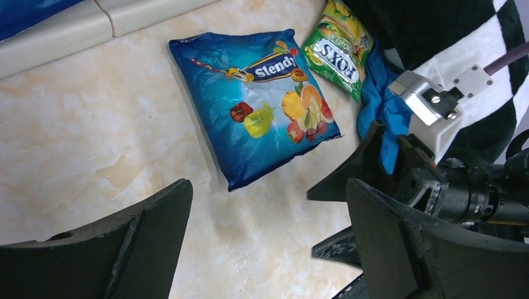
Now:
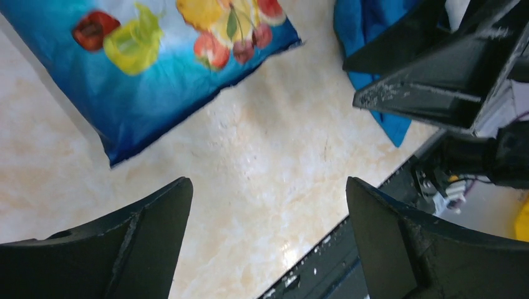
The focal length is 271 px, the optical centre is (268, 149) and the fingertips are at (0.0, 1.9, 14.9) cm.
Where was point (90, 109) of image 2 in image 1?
[227, 153]
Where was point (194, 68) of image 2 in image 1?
[284, 140]
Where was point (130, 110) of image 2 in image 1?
[248, 157]
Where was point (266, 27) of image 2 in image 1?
[324, 123]
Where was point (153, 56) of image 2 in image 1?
[267, 129]
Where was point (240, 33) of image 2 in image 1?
[311, 124]
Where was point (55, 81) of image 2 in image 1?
[208, 135]
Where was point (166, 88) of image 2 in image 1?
[269, 148]
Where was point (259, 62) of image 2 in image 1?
[318, 143]
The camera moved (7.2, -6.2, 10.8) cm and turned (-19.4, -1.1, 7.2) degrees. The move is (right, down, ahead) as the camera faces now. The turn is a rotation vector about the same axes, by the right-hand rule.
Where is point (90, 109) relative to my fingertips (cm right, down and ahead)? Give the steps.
Same point in image 1: (227, 153)
Lens distortion: small
With the camera's turn undone = (227, 153) rotated by (19.4, 1.1, -7.2) degrees = (225, 64)
Shift in x = 225 - 90 = 135 px
Pixels from centre = 225 - 268 = -43 px
Depth = (focal length × move right - pixels from centre × move ahead) / shift = (271 × 7.2 - (-43) × 10.8) / 135 = (1951.2 - (-464.4)) / 135 = 2415.6 / 135 = 17.9 cm
Right of the camera ≈ -12.0 cm
Down from the camera ≈ -2.7 cm
Offset = (right, down, depth) - fingertips = (-12.0, -2.7, 17.9) - (0.0, 1.9, 14.9) = (-12.0, -4.6, 3.0) cm
Between the fingers? no
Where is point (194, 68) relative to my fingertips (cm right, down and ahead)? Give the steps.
Same point in image 1: (284, 140)
Lens distortion: small
With the camera's turn undone = (284, 140) rotated by (19.4, 1.1, -7.2) degrees = (283, 41)
Shift in x = 283 - 194 = 89 px
Pixels from centre = 283 - 268 = 15 px
Depth = (focal length × move right - pixels from centre × move ahead) / shift = (271 × 7.2 - 15 × 10.8) / 89 = (1951.2 - 162) / 89 = 1789.2 / 89 = 20.1 cm
Right of the camera = (x - centre x) × depth / focal length = (194 - 268) × 20.1 / 271 = -5.5 cm
Down from the camera = (y - centre y) × depth / focal length = (68 - 149) × 20.1 / 271 = -6.0 cm
Offset = (right, down, depth) - fingertips = (-5.5, -6.0, 20.1) - (0.0, 1.9, 14.9) = (-5.5, -7.9, 5.2) cm
Between the fingers? no
